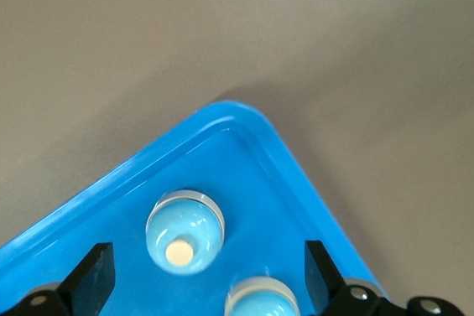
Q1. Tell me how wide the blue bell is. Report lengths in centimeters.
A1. 6.0 cm

